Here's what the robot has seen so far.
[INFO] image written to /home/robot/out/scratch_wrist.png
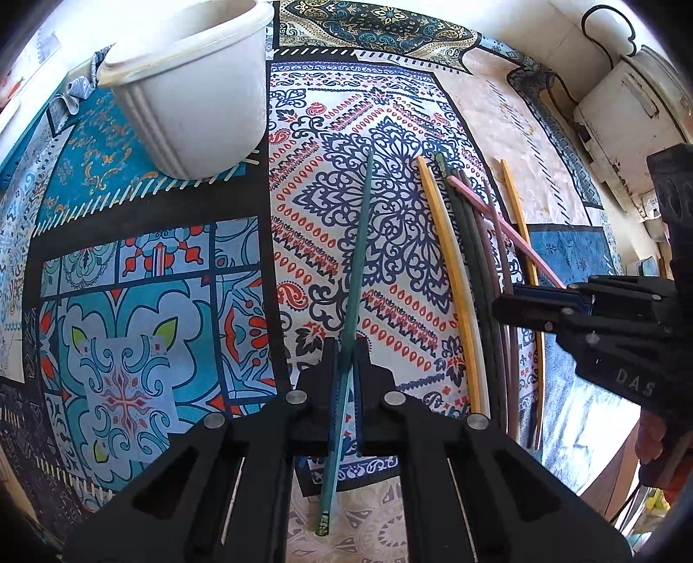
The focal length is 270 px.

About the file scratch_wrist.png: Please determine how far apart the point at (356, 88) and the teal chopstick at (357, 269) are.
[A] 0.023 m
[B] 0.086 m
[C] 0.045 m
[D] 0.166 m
[D] 0.166 m
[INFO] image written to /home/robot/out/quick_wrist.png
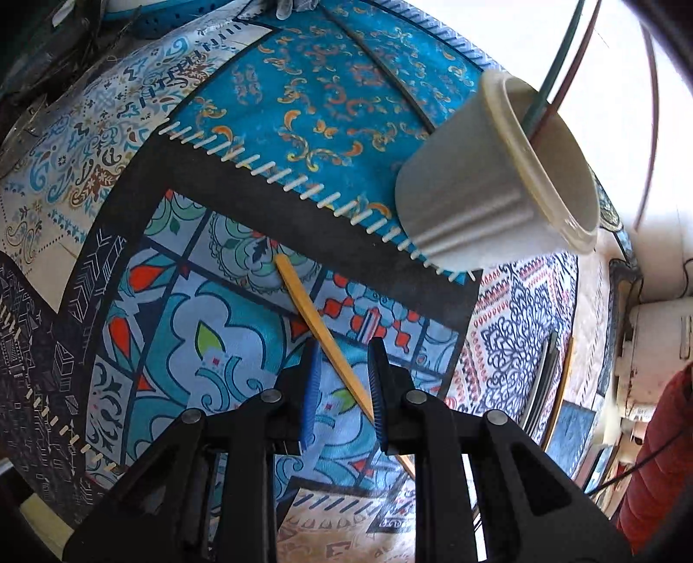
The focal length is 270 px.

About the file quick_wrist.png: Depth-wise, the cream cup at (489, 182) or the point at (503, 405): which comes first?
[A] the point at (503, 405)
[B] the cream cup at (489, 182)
[B] the cream cup at (489, 182)
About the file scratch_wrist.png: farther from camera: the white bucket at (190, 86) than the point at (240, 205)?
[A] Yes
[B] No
[B] No
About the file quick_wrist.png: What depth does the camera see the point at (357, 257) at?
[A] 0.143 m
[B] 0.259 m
[A] 0.143 m
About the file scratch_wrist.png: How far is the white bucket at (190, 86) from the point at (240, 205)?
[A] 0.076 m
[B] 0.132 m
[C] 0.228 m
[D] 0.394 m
[A] 0.076 m
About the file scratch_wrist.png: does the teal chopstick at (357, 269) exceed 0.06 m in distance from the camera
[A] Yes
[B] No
[A] Yes
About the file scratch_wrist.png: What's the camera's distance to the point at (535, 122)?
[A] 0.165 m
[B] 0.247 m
[B] 0.247 m
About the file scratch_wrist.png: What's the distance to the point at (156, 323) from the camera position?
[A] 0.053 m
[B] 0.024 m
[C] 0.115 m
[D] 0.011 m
[C] 0.115 m
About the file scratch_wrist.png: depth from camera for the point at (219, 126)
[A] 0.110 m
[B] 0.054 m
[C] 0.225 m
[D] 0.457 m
[A] 0.110 m
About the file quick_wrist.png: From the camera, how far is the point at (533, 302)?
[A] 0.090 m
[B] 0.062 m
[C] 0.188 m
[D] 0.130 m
[C] 0.188 m
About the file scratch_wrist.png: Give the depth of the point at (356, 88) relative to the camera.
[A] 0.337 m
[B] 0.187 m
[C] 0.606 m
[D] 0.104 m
[B] 0.187 m
